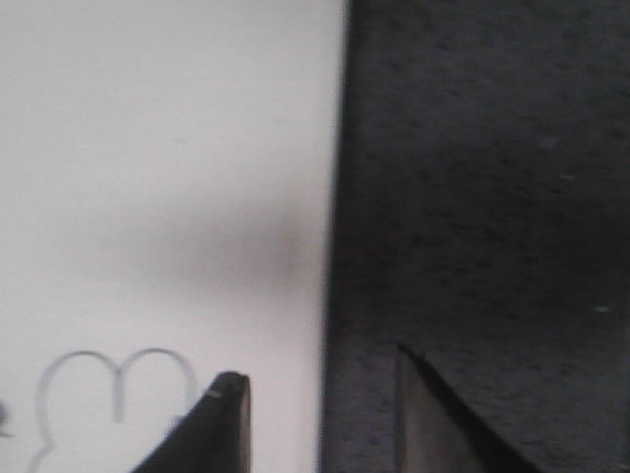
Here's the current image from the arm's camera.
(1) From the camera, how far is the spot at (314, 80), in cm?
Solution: Somewhere near 17.7 cm.
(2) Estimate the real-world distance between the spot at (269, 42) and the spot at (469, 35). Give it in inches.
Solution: I get 2.2 in.
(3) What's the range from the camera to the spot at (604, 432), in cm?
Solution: I'd estimate 19.4 cm.
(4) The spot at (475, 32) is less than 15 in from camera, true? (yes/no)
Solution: Yes
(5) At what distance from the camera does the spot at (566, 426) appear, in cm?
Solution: 19.4 cm, roughly.
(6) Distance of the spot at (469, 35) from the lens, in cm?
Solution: About 17.9 cm.
